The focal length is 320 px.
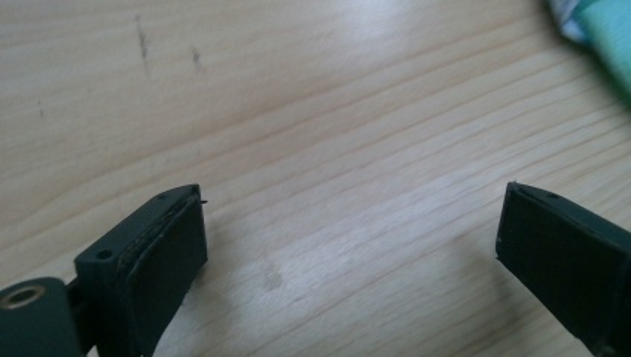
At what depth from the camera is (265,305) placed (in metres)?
0.098

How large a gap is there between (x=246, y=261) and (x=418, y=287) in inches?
2.18

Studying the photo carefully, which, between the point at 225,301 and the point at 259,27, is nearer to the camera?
the point at 225,301

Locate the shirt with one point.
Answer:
(603, 37)

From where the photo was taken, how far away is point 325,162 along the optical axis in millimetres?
122

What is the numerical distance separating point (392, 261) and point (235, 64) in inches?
4.25

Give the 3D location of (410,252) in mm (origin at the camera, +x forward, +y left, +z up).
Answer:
(106, -31, -24)

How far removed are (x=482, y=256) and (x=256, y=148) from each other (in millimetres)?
88

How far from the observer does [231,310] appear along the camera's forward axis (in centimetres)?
9.8

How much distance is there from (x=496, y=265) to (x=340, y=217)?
0.173 ft

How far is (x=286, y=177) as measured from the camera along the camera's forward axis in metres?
0.119

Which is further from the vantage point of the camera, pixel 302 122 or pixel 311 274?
pixel 302 122

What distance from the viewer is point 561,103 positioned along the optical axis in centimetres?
13.6

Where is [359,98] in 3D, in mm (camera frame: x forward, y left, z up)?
(137, -18, 34)

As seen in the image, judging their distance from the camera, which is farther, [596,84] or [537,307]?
[596,84]

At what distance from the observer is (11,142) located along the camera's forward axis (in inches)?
5.03

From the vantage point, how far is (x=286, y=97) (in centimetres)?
13.7

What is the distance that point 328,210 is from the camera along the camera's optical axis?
11.3 cm
